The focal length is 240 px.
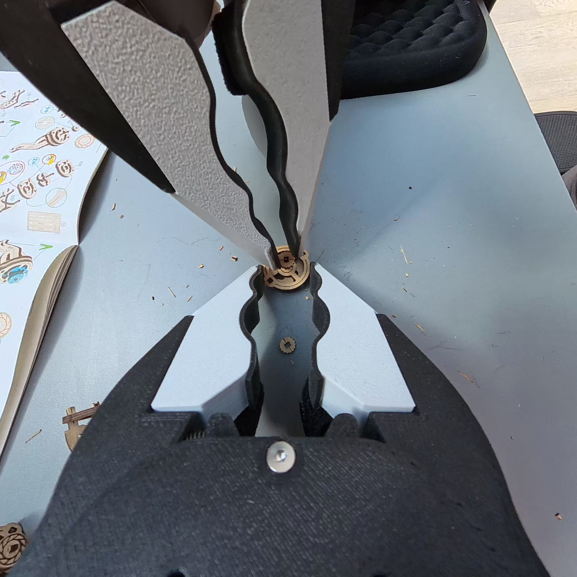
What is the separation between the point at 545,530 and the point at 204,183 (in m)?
0.219

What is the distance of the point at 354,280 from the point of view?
0.502ft

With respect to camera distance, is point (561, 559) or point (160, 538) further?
point (561, 559)

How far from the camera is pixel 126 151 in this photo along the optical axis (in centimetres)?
7.1

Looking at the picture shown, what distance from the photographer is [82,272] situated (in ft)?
0.529

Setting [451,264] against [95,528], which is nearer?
[95,528]

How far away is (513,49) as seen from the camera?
114.1 centimetres

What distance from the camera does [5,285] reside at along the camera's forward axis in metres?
0.146

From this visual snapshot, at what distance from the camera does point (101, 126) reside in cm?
6.6

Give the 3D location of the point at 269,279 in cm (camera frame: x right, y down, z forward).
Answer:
(-1.2, -0.6, 15.1)

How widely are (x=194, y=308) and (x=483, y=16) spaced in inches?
12.99

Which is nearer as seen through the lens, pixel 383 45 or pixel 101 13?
pixel 101 13

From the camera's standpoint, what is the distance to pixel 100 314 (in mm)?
154

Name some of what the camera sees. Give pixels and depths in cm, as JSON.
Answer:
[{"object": "round wooden disc", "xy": [285, 278], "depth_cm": 15.0}, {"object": "small loose wooden gear", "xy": [287, 345], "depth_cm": 14.5}, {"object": "grey table", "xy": [437, 218], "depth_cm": 16.1}]

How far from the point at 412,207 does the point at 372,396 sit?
143 mm

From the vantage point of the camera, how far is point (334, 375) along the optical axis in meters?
0.071

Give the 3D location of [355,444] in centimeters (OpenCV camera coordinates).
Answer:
(1.4, 3.3, 5.2)

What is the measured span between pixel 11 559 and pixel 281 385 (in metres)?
0.141
